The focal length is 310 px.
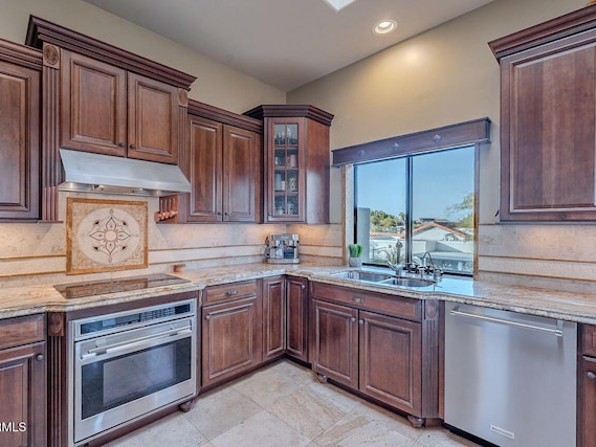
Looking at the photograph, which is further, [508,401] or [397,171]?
[397,171]

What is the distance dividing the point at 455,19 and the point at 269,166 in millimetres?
2129

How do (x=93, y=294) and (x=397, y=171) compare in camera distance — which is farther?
(x=397, y=171)

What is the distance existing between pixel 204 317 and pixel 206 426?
29.7 inches

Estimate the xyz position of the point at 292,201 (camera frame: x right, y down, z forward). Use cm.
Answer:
(-6, -24, 342)

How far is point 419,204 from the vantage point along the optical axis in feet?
10.4

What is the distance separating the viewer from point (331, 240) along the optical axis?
12.0ft

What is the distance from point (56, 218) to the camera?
6.53ft

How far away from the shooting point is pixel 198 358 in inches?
96.1

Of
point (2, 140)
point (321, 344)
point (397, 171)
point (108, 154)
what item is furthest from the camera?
point (397, 171)

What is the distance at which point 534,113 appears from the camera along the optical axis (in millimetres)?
2057

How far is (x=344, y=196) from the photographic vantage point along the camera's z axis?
3562 millimetres

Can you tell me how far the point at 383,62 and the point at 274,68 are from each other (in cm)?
120

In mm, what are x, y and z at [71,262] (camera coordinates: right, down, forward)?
(-1760, 302, 2351)

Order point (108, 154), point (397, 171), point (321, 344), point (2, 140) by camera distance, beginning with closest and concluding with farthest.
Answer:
point (2, 140)
point (108, 154)
point (321, 344)
point (397, 171)

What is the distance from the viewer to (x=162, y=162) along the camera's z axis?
2.49 meters

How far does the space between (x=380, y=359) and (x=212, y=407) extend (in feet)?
4.48

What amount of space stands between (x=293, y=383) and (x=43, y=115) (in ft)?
9.19

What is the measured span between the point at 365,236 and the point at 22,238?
122 inches

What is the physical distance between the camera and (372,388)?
2.47 m

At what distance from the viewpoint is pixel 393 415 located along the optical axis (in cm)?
238

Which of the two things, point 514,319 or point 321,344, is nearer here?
point 514,319

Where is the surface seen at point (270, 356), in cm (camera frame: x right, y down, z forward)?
(-27, 130, 304)
